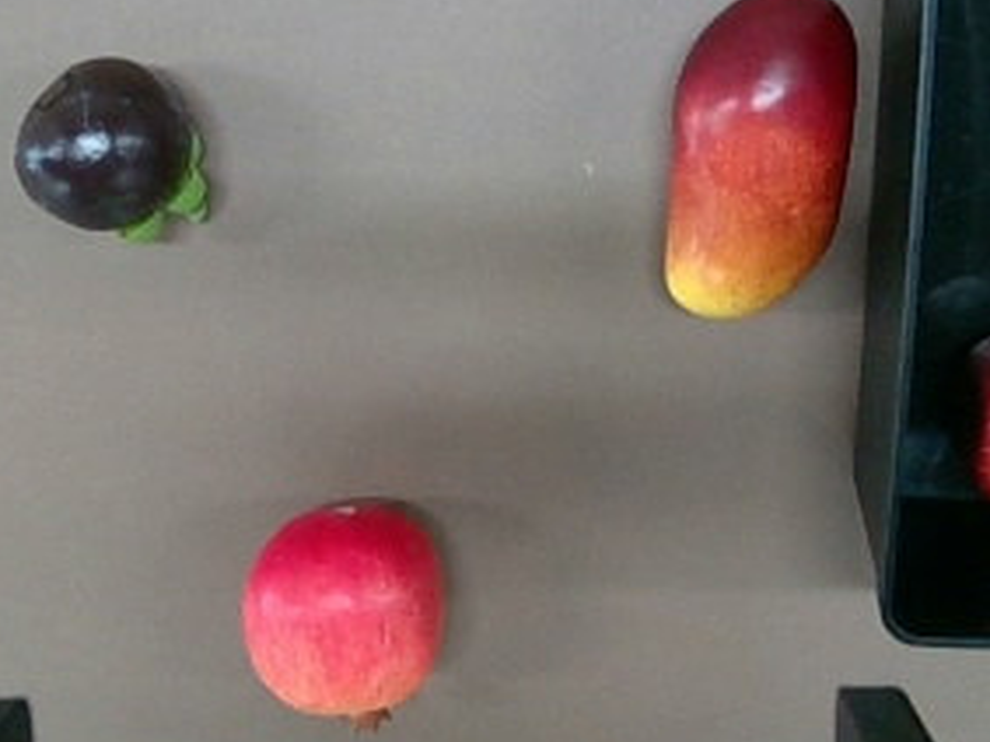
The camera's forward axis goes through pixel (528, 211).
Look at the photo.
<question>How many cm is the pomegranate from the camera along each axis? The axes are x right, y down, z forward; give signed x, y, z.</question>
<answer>(-6.7, 14.4, 48.7)</answer>
